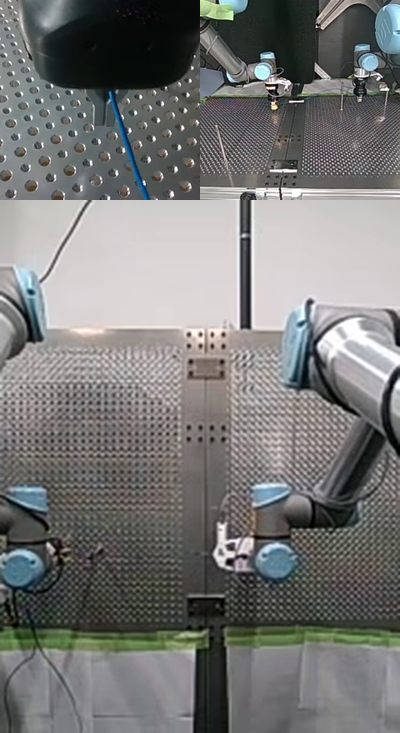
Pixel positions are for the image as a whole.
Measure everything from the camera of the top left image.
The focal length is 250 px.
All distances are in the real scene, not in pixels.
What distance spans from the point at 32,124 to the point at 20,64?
74 millimetres

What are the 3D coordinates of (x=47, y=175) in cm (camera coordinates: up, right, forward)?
(-5.4, -3.7, 17.8)

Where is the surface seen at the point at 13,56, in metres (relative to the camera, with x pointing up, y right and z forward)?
(0.043, -0.088, 0.253)

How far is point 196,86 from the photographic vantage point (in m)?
0.249

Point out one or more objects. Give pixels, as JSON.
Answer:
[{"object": "thin blue cable", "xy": [129, 150]}]

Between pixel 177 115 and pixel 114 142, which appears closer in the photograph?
pixel 114 142

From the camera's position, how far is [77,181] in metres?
0.177

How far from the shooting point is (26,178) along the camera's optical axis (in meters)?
0.174

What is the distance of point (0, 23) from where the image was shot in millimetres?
286

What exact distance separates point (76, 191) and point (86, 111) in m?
0.069

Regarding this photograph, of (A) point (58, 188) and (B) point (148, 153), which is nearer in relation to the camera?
(A) point (58, 188)

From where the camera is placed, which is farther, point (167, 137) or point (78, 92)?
point (78, 92)

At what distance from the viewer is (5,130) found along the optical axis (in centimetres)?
19.7

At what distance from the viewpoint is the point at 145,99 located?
23.3 cm

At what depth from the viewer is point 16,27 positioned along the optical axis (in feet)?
0.935

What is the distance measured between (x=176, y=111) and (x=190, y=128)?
0.062 ft

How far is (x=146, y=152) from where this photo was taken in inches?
7.75

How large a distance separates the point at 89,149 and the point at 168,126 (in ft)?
0.233
